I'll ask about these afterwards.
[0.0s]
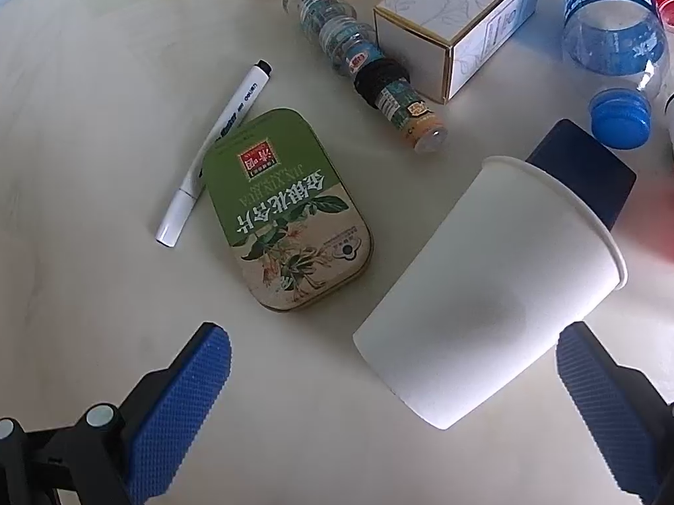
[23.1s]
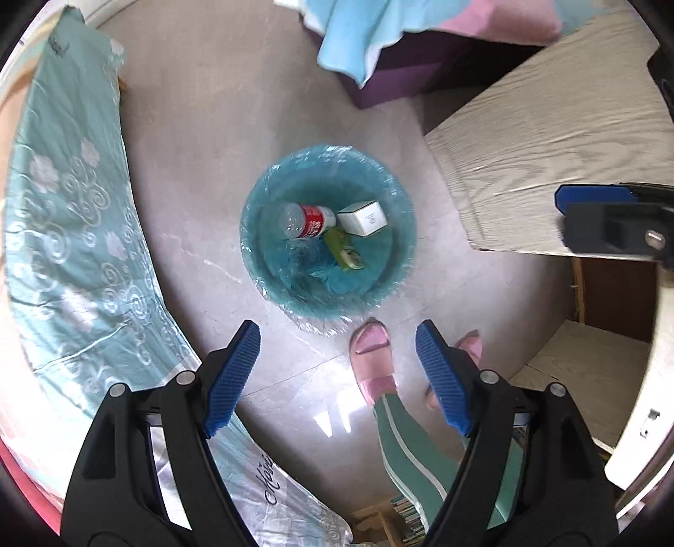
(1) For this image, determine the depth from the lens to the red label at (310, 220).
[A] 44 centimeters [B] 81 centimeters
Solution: A
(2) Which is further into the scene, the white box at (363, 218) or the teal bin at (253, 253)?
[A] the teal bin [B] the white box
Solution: B
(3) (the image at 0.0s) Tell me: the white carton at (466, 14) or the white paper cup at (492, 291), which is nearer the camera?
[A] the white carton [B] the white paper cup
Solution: B
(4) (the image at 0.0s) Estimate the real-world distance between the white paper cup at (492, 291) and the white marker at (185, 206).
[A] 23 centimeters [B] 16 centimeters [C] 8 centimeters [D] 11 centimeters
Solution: B
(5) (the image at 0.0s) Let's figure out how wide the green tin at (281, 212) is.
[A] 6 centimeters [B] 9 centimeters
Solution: A
